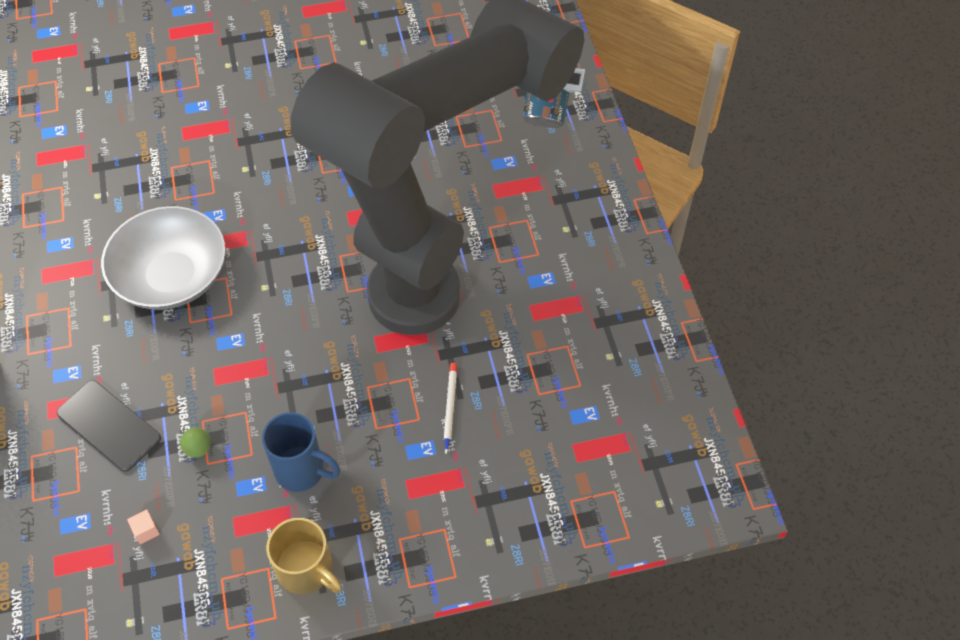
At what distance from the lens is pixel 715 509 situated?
1.610 metres

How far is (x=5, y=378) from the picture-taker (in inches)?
67.83

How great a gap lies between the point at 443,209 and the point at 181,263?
1.394ft

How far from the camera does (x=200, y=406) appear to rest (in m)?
1.697

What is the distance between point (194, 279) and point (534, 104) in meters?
0.594

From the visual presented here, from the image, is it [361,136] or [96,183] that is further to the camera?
[96,183]

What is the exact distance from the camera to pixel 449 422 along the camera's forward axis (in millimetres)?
1671

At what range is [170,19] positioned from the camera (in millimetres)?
2121

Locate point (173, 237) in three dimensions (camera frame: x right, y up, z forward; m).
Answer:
(-0.487, 0.131, 1.846)

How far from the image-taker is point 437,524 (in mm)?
1599

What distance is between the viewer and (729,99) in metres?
3.239

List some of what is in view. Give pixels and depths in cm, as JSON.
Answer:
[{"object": "ball", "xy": [195, 442], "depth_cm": 162.2}, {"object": "phone", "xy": [109, 425], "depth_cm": 167.2}]

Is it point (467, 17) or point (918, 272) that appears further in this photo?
point (918, 272)

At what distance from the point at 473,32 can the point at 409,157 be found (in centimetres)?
25.3

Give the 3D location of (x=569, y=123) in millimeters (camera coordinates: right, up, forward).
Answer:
(153, 336, 1986)

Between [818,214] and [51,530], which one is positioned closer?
[51,530]

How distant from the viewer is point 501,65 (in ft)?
4.872

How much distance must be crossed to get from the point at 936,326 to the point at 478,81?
1.809m
